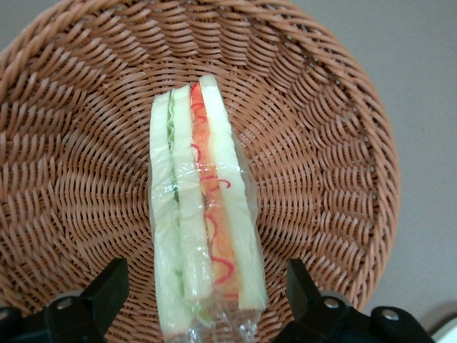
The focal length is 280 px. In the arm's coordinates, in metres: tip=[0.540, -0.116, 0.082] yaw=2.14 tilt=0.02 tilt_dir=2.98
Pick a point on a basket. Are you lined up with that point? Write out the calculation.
Basket: pixel (314, 128)
Spot straight below the gripper: (209, 263)
Error right in the image ≈ 0.078 m
Error up in the image ≈ 0.079 m
Image right, in the arm's axes = (cos(yaw), sin(yaw)) = (cos(2.14), sin(2.14)) = (-0.539, 0.842)
Image up, in the arm's axes = (-sin(yaw), cos(yaw)) = (-0.842, -0.539)
Move = error right × image right + error up × image up = 0.078 × (-0.539, 0.842) + 0.079 × (-0.842, -0.539) = (-0.109, 0.023) m
New position = tip + move = (0.540, -0.116) + (-0.109, 0.023) = (0.431, -0.093) m
Distance to move = √((-0.109)² + 0.023²) = 0.111 m
Lined up (within 0.02 m)? 0.111 ≥ 0.02, so no
